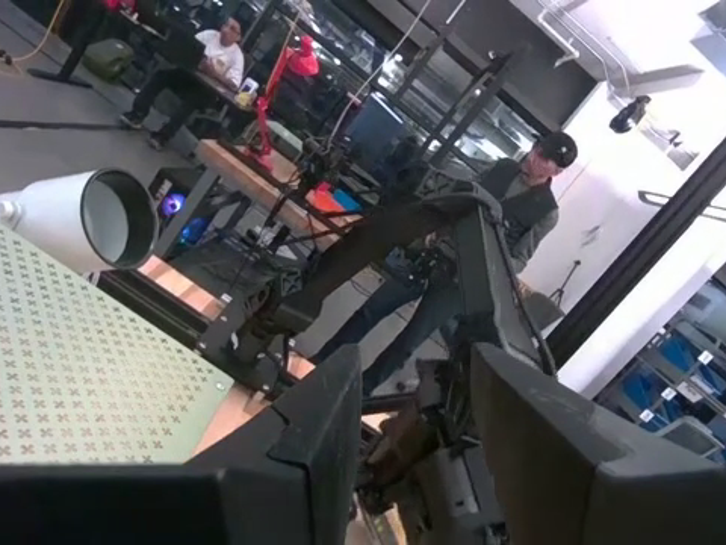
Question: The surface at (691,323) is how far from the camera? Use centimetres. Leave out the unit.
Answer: 442.9

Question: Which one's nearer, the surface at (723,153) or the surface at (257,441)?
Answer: surface at (257,441)

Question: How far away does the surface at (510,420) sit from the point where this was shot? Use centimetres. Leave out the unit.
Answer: 8.2

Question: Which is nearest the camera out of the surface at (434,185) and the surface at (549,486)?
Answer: surface at (549,486)

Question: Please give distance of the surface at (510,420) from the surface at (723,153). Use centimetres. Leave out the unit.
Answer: 72.5

